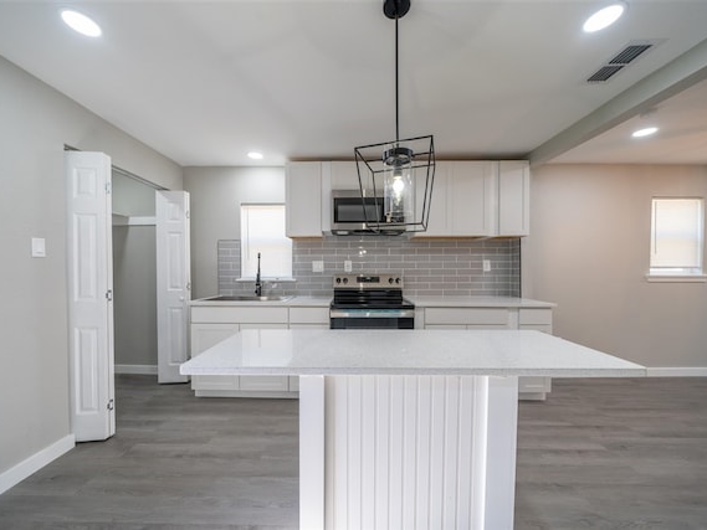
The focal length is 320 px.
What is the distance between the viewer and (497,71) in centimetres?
185

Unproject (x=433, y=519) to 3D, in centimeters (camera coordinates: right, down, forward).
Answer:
(33, 106, 134)

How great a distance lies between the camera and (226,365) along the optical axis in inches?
44.8

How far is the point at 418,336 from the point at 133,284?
11.7ft

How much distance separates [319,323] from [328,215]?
1068 mm

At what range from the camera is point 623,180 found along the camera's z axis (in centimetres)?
348

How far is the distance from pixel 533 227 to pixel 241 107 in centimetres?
313

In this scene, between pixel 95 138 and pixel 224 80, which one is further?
pixel 95 138

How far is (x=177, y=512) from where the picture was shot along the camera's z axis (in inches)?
65.6

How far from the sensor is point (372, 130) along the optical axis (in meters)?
2.69

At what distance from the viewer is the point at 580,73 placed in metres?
1.88

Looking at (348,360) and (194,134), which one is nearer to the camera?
(348,360)

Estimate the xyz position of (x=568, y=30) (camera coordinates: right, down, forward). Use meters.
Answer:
(1.03, -1.12, 1.52)

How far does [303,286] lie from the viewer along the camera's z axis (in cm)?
364

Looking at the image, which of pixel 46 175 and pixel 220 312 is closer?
pixel 46 175

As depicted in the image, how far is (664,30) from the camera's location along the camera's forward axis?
151 centimetres

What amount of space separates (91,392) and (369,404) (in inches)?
82.7

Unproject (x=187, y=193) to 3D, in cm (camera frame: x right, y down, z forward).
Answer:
(-170, -74, 338)

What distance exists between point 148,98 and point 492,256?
3.36m

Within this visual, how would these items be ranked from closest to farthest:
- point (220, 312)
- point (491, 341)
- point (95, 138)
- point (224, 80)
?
1. point (491, 341)
2. point (224, 80)
3. point (95, 138)
4. point (220, 312)

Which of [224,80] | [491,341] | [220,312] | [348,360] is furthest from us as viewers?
[220,312]

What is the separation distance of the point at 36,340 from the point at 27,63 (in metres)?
1.58

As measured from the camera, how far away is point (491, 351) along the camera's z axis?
4.27ft
